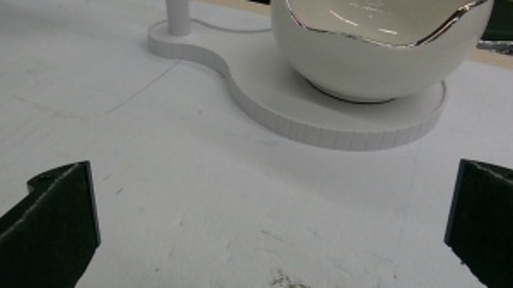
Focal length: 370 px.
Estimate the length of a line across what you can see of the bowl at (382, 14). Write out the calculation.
Real span ≈ 12.1 cm
Edge pixels: (273, 28), (484, 28)
Apparent span = 484 - 273 = 211 px
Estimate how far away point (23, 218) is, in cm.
6.3
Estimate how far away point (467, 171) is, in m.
0.086
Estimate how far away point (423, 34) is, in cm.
24.4
